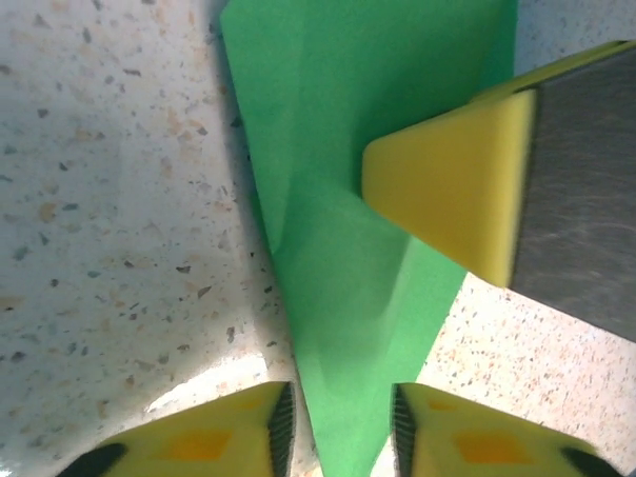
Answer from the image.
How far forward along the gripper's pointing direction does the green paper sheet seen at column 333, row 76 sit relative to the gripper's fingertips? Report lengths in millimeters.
47 millimeters
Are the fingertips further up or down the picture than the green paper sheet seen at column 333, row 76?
down
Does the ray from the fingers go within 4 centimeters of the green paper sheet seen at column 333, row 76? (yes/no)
no
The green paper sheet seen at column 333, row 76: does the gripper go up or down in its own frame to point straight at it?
up
